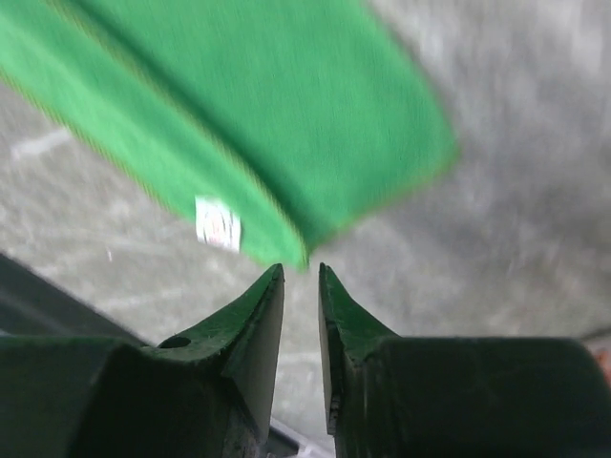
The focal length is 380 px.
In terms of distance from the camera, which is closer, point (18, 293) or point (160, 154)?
point (160, 154)

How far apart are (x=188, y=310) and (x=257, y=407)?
0.20 meters

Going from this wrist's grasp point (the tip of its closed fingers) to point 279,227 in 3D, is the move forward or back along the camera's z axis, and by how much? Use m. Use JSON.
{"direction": "forward", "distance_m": 0.065}

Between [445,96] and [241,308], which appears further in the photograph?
[445,96]

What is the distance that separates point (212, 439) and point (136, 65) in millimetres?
169

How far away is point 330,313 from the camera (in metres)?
0.10

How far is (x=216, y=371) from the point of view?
6.3cm

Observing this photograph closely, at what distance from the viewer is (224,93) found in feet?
0.57

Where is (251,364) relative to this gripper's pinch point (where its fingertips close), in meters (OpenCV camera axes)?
(-0.010, 0.016, -0.056)

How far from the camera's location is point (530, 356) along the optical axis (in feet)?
0.11

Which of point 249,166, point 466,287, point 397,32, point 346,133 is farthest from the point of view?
point 466,287

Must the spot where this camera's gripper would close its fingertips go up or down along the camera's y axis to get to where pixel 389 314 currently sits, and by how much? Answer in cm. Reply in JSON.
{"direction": "down", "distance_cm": 3.9}

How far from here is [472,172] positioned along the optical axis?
0.18m

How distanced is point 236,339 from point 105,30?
0.16 m

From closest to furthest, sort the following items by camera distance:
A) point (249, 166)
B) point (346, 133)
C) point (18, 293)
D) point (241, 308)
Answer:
point (241, 308) → point (346, 133) → point (249, 166) → point (18, 293)

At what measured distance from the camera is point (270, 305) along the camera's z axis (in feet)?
0.41

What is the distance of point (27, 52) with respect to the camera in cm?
18.0

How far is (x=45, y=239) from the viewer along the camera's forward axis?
26.3cm

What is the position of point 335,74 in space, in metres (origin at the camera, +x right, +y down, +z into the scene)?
(0.010, -0.065, 0.160)

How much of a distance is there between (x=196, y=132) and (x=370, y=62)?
0.304ft

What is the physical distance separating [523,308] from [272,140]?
6.99 inches

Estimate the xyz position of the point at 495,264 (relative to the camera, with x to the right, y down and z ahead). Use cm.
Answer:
(10.1, 2.1, 20.8)

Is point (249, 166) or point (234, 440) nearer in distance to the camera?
point (234, 440)

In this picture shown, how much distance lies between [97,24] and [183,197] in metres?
0.09

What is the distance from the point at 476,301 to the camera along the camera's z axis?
22.7 centimetres

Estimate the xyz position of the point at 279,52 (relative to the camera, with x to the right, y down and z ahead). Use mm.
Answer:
(-14, -74, 159)

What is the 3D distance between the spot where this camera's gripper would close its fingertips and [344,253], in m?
0.08
